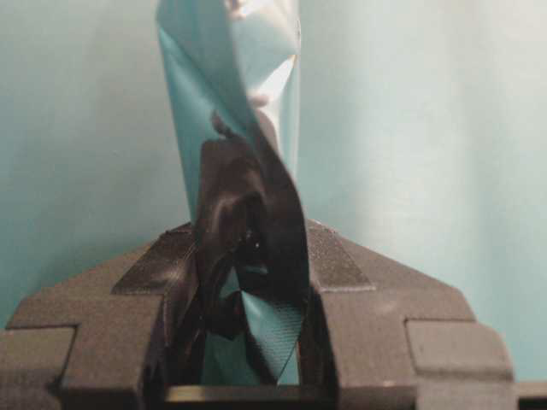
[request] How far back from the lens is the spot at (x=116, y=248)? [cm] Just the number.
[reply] 16.1
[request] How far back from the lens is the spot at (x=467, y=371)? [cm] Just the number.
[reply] 7.8
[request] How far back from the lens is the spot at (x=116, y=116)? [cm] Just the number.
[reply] 17.4
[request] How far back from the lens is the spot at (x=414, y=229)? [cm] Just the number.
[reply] 17.5
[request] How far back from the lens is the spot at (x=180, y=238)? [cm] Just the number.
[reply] 12.3
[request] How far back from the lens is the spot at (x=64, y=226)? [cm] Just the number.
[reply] 16.1
